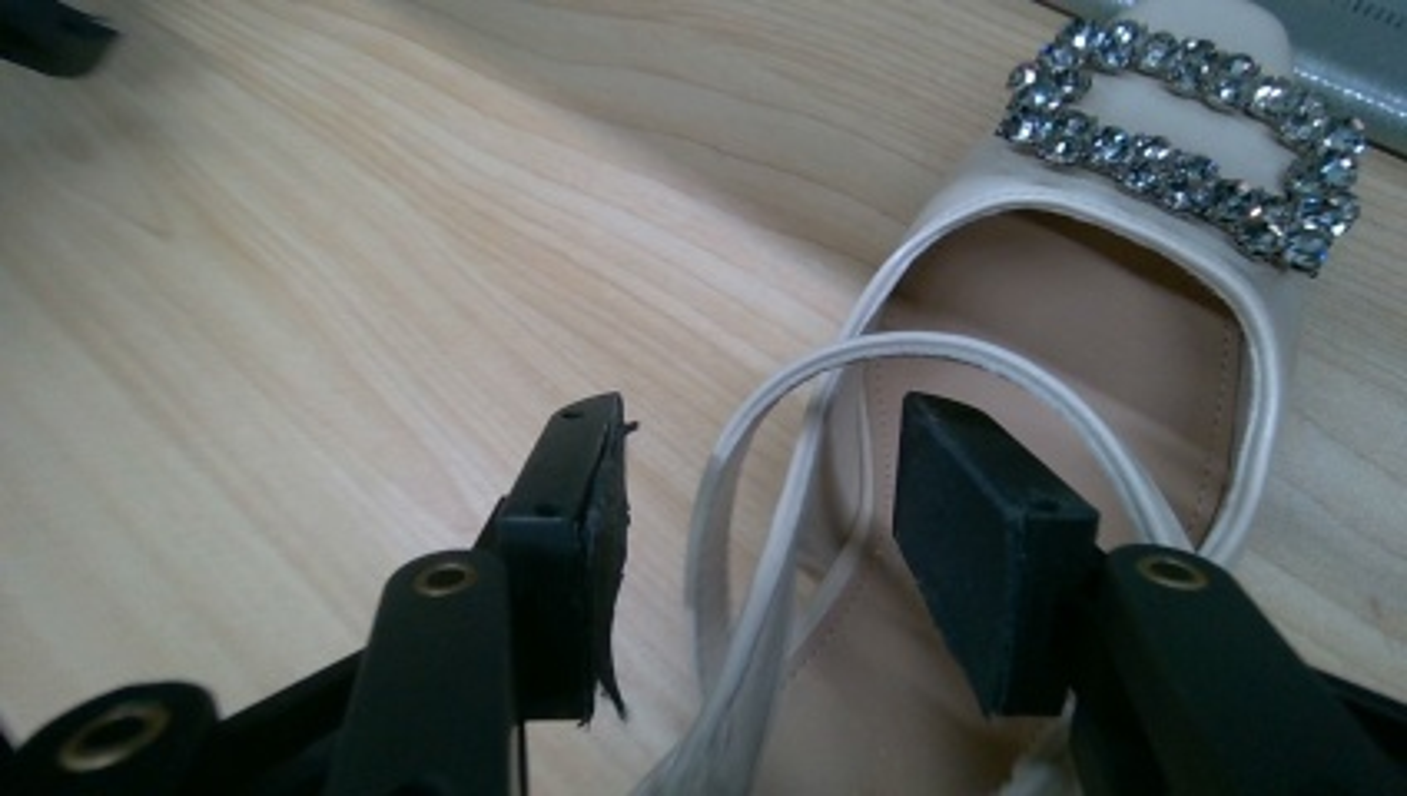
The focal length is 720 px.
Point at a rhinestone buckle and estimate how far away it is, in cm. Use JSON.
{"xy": [1285, 223], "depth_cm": 12.8}
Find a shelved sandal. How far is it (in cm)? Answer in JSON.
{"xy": [1093, 280], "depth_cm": 15.8}
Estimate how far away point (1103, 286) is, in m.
0.157
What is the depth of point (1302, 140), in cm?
13.0
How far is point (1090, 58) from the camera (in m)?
0.136
